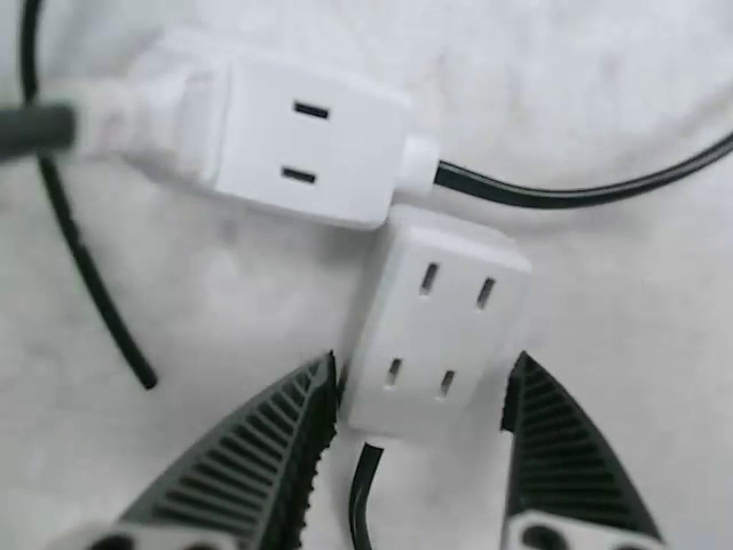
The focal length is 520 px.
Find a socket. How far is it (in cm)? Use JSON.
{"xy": [440, 308], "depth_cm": 9.5}
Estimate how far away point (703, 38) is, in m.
0.097
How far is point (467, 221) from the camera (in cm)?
11.1
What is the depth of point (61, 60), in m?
0.103
